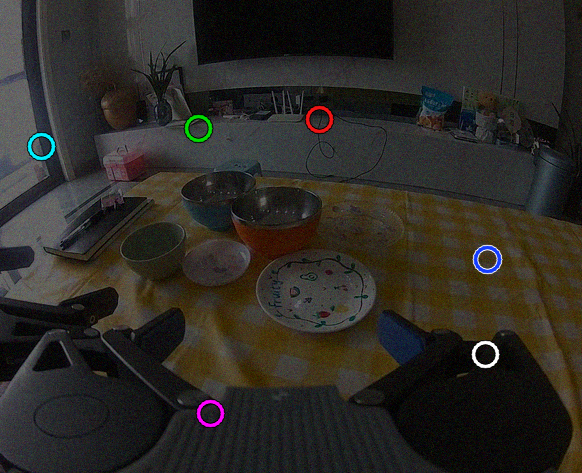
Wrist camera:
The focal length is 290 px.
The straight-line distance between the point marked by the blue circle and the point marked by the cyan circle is 288.6 centimetres.
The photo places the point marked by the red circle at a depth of 161.0 centimetres.
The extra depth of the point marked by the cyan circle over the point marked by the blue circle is 137.8 centimetres.
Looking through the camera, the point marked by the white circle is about 6.8 centimetres away.
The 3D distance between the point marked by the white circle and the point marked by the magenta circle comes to 7.4 centimetres.
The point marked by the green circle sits 174.6 centimetres from the camera.
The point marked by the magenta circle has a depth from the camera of 4.9 centimetres.
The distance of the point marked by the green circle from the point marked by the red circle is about 75.9 centimetres.
